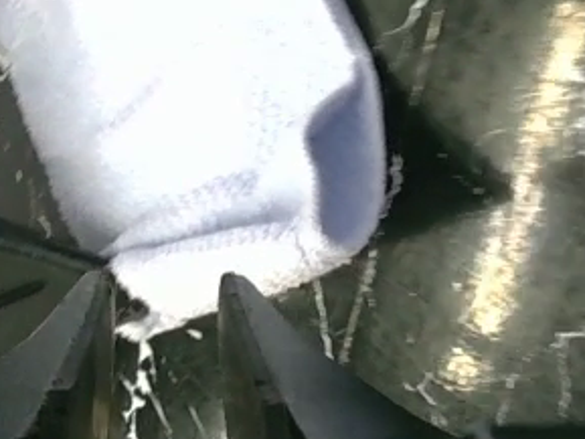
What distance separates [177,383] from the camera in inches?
11.68

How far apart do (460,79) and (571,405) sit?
8.4cm

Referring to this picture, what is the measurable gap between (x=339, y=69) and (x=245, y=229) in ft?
0.174

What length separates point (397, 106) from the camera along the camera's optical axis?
0.724 ft

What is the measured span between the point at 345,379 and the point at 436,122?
0.428ft

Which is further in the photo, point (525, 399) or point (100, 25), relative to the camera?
point (100, 25)

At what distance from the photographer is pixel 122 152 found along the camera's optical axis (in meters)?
0.272

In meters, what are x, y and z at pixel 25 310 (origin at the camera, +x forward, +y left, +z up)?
(0.261, 0.091, -0.031)

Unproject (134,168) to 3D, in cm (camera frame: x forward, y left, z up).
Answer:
(27.0, 5.5, 1.8)

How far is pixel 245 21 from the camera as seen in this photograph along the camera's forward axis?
0.233 meters

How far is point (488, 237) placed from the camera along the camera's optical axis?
0.692 ft

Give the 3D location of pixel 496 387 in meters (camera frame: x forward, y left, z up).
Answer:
(0.216, -0.052, -0.043)

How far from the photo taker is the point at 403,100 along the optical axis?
0.718ft

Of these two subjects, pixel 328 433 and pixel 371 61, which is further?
pixel 371 61

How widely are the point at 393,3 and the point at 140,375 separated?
17.5 cm

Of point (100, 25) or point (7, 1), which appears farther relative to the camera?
point (7, 1)

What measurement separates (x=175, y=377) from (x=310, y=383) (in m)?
0.213

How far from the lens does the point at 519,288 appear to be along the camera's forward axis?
0.208m

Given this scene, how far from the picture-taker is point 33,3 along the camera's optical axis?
29.2 cm

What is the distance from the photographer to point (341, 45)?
0.218 m

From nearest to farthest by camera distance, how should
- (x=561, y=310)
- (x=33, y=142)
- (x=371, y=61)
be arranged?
(x=561, y=310) → (x=371, y=61) → (x=33, y=142)

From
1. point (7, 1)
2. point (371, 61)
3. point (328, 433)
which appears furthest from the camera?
point (7, 1)

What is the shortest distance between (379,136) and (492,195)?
0.033 metres
